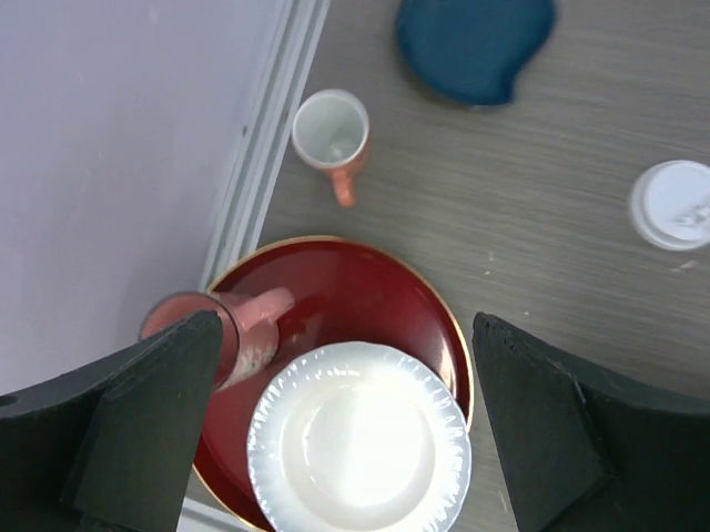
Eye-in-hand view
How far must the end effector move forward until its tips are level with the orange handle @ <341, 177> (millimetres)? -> Roughly 237 millimetres.
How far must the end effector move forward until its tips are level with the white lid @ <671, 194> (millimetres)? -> Roughly 239 millimetres.
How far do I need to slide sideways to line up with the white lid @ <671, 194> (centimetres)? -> It comes to 31.3 centimetres right.
